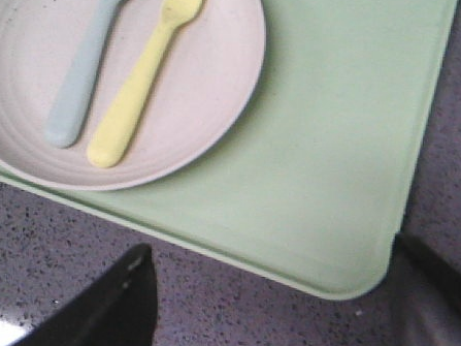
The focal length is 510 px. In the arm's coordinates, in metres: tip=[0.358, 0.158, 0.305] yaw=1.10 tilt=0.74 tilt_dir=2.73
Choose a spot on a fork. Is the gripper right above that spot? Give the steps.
Fork: pixel (184, 0)
Going straight down, the gripper lands at: (301, 317)
Offset right in the picture ≈ -0.070 m
Offset up in the picture ≈ 0.203 m
Picture right, in the arm's axes = (cos(yaw), sin(yaw)) = (cos(1.10), sin(1.10)) = (0.454, 0.891)
Picture up, in the arm's axes = (-sin(yaw), cos(yaw)) = (-0.891, 0.454)
Move = offset right × picture right + offset up × picture up = -0.070 × (0.454, 0.891) + 0.203 × (-0.891, 0.454) = (-0.213, 0.030) m
Goal = tip + move = (0.358, 0.158) + (-0.213, 0.030) = (0.145, 0.188) m
Distance to move = √((-0.213)² + 0.030²) = 0.215 m
Lined up (within 0.02 m)? 0.215 ≥ 0.02, so no
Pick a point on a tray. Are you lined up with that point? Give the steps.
Tray: pixel (296, 200)
Going straight down, the gripper lands at: (301, 317)
Offset right in the picture ≈ 0.000 m
Offset up in the picture ≈ 0.066 m
Picture right, in the arm's axes = (cos(yaw), sin(yaw)) = (cos(1.10), sin(1.10)) = (0.454, 0.891)
Picture up, in the arm's axes = (-sin(yaw), cos(yaw)) = (-0.891, 0.454)
Move = offset right × picture right + offset up × picture up = 0.000 × (0.454, 0.891) + 0.066 × (-0.891, 0.454) = (-0.059, 0.030) m
Goal = tip + move = (0.358, 0.158) + (-0.059, 0.030) = (0.299, 0.188) m
Distance to move = √((-0.059)² + 0.030²) = 0.066 m
Lined up (within 0.02 m)? 0.066 ≥ 0.02, so no
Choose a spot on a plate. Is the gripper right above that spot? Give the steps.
Plate: pixel (23, 18)
Going straight down, the gripper lands at: (301, 317)
Offset right in the picture ≈ -0.179 m
Offset up in the picture ≈ 0.194 m
Picture right, in the arm's axes = (cos(yaw), sin(yaw)) = (cos(1.10), sin(1.10)) = (0.454, 0.891)
Picture up, in the arm's axes = (-sin(yaw), cos(yaw)) = (-0.891, 0.454)
Move = offset right × picture right + offset up × picture up = -0.179 × (0.454, 0.891) + 0.194 × (-0.891, 0.454) = (-0.254, -0.071) m
Goal = tip + move = (0.358, 0.158) + (-0.254, -0.071) = (0.104, 0.087) m
Distance to move = √((-0.254)² + (-0.071)²) = 0.264 m
Lined up (within 0.02 m)? 0.264 ≥ 0.02, so no
